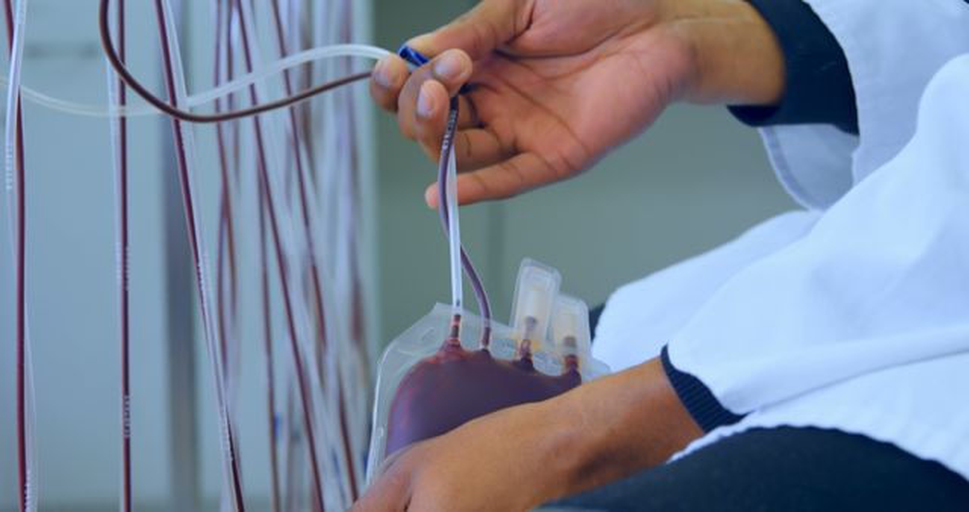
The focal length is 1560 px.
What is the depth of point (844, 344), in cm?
78.1
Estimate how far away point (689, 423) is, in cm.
83.2
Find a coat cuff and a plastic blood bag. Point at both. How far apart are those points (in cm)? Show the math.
Coat cuff: pixel (697, 397), depth ~ 81.1 cm
Plastic blood bag: pixel (477, 373), depth ~ 85.7 cm
Difference in the image plane ~ 11.5 cm
Depth difference = 85.7 - 81.1 = 4.6 cm
Distance = sqrt(difference in the image plane**2 + depth difference**2) = sqrt(11.5**2 + 4.6**2) = 12.4 cm
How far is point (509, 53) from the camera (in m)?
1.155
